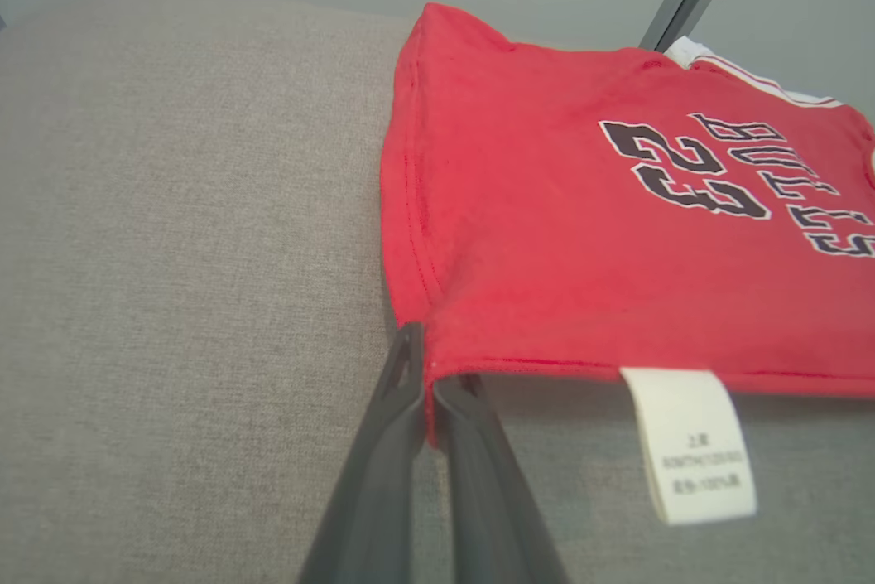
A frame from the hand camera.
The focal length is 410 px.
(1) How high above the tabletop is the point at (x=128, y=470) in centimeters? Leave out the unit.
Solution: 0.0
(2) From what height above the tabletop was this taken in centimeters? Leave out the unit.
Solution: 16.1
